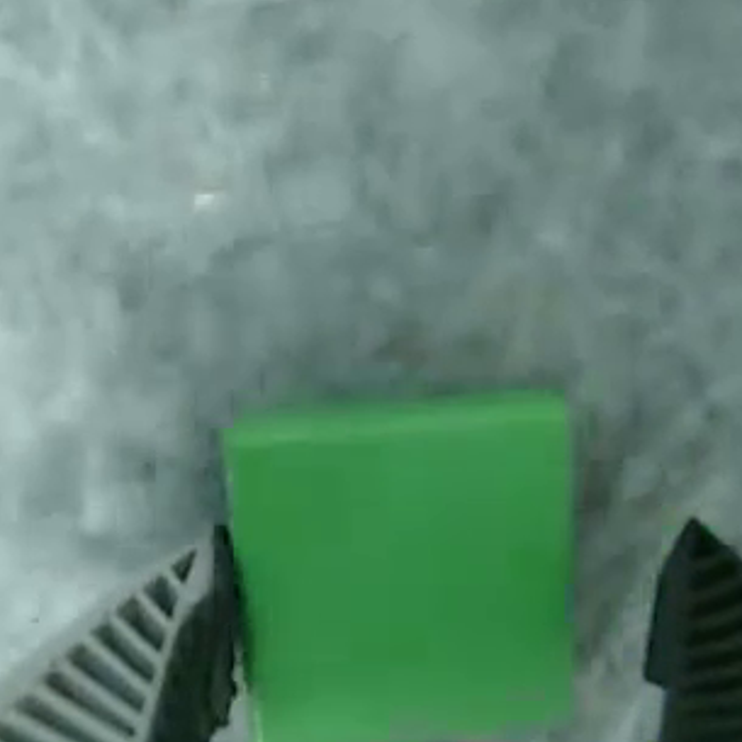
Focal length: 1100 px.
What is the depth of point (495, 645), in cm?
11.3
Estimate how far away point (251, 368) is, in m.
0.114
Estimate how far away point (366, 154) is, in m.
0.109
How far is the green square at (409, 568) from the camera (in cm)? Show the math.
Physical size: about 3.6 cm
Endpoints: (394, 403), (425, 740)
Size in pixels = sqrt((425 - 394)^2 + (740 - 403)^2) = 338 px
Distance from the camera = focal length * physical size / size in pixels = 1100 * 3.6 / 338 = 11.7 cm
